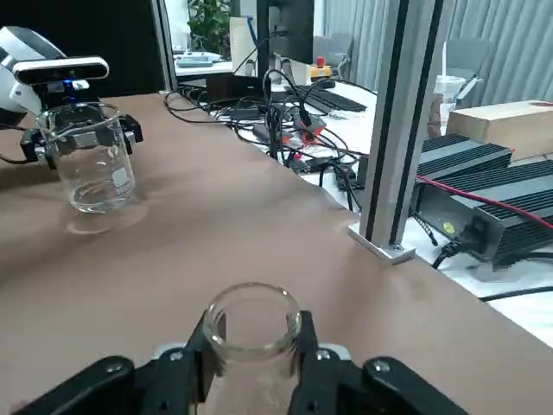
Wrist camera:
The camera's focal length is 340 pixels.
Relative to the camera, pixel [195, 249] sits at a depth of 40.9 cm.
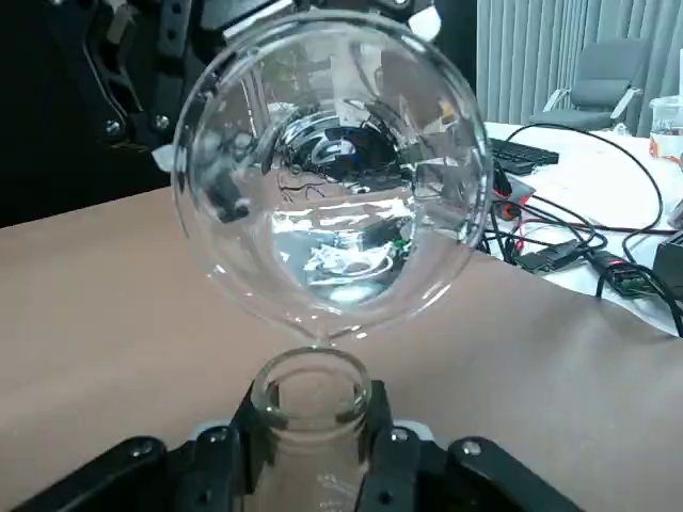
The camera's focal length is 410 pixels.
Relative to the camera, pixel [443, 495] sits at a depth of 9.7 cm.
